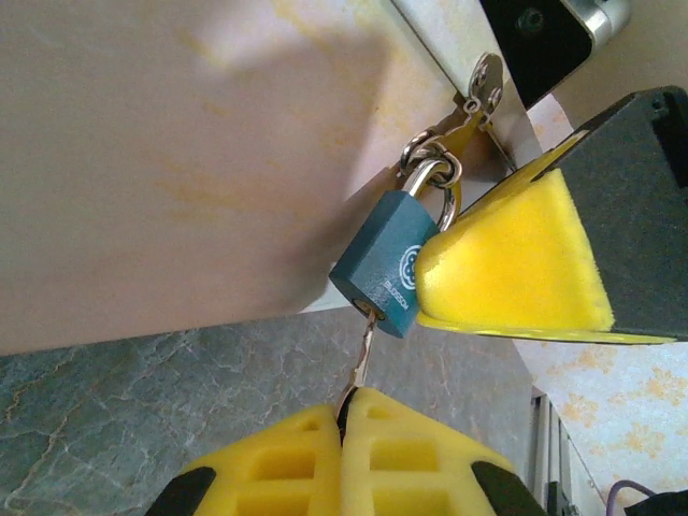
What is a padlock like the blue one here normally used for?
Keeping something locked shut
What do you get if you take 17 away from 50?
Thirty-three
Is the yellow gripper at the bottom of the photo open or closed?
It is closed, with a key between its fingers.
What's the camera's distance to the spot near column 129, row 419 (cm)? Roughly is fine.
15 centimeters
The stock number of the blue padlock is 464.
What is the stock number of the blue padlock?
The blue padlock's stock number is 464.
How far does the point at column 503, row 312 lie from the point of view of this shot (cm)? Roughly is fine.
9 centimeters
Please identify which of the padlock near column 382, row 269 and the point at column 483, row 375 is nearest the camera.
The padlock near column 382, row 269
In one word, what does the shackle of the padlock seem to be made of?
Metal
